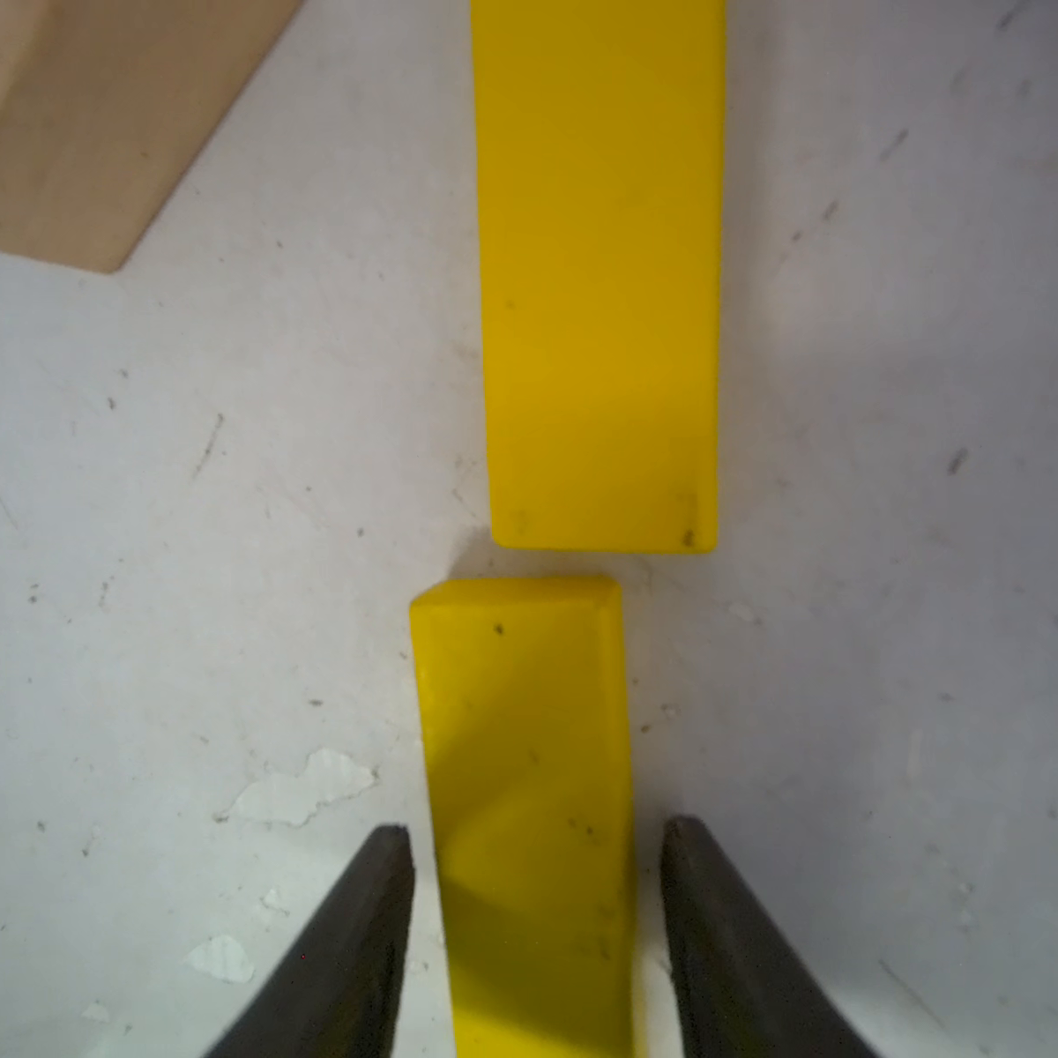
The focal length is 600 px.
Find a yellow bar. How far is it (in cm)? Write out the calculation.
Location: (515, 644)
Endpoints: (433, 825), (631, 813)
Size in pixels = √((631 - 433)² + (825 - 813)²) = 198 px
Physical size ≈ 3.0 cm
Depth = focal length × physical size / size in pixels = 600 × 3.0 / 198 = 9.1 cm
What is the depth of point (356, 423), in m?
0.100
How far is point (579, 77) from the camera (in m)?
0.071
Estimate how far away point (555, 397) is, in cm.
7.7
